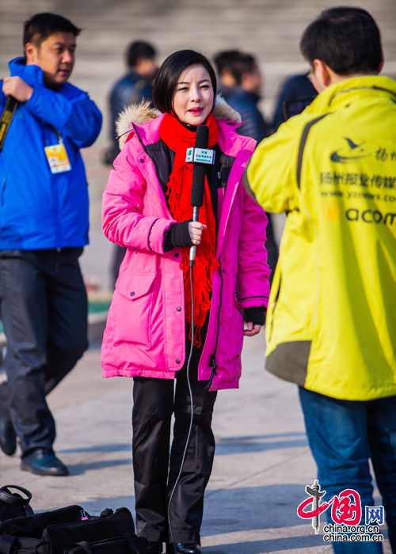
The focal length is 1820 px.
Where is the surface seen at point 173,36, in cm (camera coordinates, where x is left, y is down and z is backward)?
(70, -670, -5069)

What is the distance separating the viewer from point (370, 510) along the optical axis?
579 cm

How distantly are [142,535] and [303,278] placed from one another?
201 centimetres

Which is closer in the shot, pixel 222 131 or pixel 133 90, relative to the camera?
pixel 222 131

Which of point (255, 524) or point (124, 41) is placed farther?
point (124, 41)

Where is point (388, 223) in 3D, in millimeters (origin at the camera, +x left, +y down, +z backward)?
(-596, -167, -5684)

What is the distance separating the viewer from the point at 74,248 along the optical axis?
10156mm

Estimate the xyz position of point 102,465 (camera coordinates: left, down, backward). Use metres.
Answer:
(0.53, 1.06, -10.16)

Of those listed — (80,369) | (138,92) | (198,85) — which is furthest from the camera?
(138,92)

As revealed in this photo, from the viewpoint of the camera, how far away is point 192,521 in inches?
290

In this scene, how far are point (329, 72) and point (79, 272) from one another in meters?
4.59

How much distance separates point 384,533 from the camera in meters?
7.90

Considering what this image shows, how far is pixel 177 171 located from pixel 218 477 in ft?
9.42

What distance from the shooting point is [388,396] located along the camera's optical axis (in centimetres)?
569

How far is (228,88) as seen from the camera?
57.2 ft

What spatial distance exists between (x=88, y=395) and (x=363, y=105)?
7.97 metres

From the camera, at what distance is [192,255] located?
6.96 metres

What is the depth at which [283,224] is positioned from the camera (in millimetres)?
27391

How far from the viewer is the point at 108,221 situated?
24.1 ft

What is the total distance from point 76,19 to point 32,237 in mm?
44268

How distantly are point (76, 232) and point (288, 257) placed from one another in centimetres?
429

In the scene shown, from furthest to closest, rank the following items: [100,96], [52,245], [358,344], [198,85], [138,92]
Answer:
[100,96], [138,92], [52,245], [198,85], [358,344]

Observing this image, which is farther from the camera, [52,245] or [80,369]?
[80,369]
